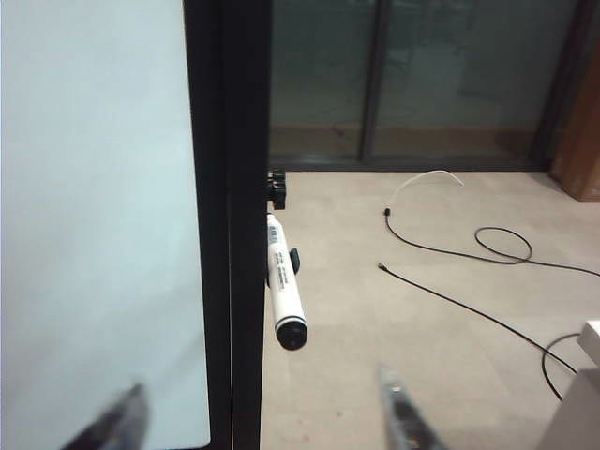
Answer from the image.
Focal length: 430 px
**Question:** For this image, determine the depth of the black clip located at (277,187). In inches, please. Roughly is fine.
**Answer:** 9

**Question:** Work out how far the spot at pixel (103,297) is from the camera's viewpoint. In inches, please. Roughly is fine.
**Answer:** 10

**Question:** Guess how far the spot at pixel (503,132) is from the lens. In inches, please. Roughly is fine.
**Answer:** 95

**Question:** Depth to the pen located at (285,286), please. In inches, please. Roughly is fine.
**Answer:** 9

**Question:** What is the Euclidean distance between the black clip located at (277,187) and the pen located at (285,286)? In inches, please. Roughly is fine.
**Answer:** 2

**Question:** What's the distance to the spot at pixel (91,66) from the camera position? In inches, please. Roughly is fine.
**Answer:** 7

